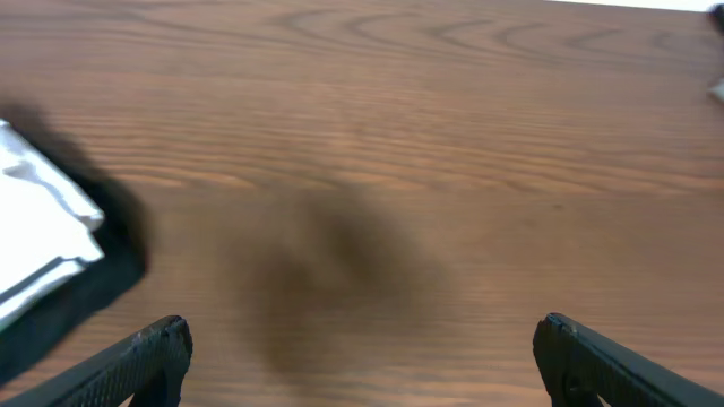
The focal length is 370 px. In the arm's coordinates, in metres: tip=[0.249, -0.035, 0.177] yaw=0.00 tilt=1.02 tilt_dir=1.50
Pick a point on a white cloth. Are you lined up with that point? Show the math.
White cloth: at (51, 216)
Spot straight below the gripper: (330, 394)
Gap right in the picture ≈ -0.166 m
Gap up in the picture ≈ 0.078 m
Picture right, in the arm's axes = (cos(yaw), sin(yaw)) = (cos(0.00), sin(0.00)) = (1.000, 0.000)
Picture up, in the arm's axes = (-sin(yaw), cos(yaw)) = (0.000, 1.000)
Move = gap right × picture right + gap up × picture up = -0.166 × (1.000, 0.000) + 0.078 × (0.000, 1.000) = (-0.166, 0.078) m
Target = tip + move = (0.249, -0.035) + (-0.166, 0.078) = (0.083, 0.043) m
Length of the move = √((-0.166)² + 0.078²) = 0.183 m
Lined up (within 0.02 m)? 0.183 ≥ 0.02, so no
